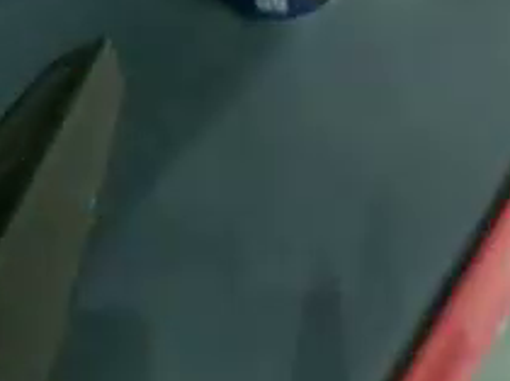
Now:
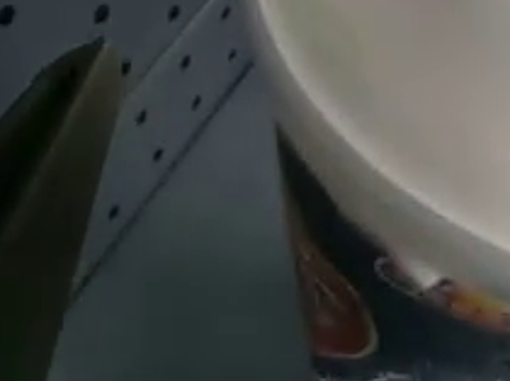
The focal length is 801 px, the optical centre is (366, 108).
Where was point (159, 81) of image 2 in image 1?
out of view
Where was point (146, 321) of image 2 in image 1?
out of view
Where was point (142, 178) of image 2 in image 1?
out of view
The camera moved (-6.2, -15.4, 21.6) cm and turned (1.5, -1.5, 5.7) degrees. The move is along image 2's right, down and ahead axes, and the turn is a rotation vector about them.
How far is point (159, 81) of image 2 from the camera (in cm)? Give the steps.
Same point in image 1: out of view, so can't triangulate
Depth by eye ~ 25.0 cm
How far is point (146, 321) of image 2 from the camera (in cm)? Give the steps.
Same point in image 1: out of view, so can't triangulate
Depth by eye ~ 25.1 cm
